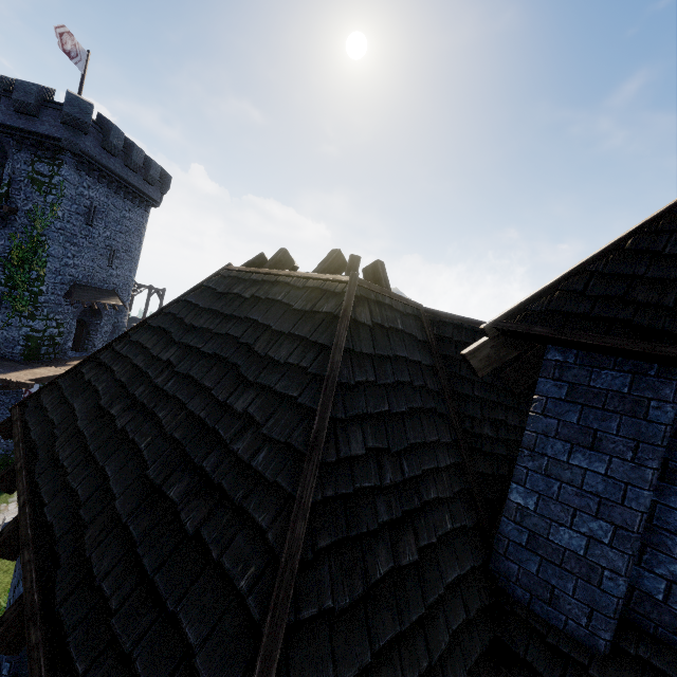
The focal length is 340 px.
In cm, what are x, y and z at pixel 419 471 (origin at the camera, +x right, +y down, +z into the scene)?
(76, 125, 320)

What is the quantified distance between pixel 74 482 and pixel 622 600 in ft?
16.7

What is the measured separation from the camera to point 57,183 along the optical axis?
2166 centimetres

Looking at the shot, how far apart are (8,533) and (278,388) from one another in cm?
348

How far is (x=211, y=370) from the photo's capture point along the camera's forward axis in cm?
373

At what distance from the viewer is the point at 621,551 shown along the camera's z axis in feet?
9.18

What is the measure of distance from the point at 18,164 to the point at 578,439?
103 ft

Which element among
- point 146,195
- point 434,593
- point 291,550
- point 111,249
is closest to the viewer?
point 291,550

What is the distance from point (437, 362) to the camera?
14.2ft

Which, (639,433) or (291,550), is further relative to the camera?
(639,433)

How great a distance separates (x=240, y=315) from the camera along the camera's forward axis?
4270mm

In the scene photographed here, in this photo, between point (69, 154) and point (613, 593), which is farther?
point (69, 154)

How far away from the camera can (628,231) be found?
3.40 metres

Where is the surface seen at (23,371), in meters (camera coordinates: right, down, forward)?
(-18.72, 1.98, 20.14)

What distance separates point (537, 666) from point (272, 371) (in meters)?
3.43

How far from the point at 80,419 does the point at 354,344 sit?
3.76 meters

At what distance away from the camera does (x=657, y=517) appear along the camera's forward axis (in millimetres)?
2832

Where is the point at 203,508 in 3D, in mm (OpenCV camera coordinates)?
(-989, 1245, 2482)

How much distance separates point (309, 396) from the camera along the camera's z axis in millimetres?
2758

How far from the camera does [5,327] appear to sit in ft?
71.8

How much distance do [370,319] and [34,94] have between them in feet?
95.6

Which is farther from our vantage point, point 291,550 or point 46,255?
point 46,255

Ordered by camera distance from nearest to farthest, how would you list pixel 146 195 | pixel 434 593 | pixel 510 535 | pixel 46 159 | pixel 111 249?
pixel 434 593
pixel 510 535
pixel 46 159
pixel 111 249
pixel 146 195
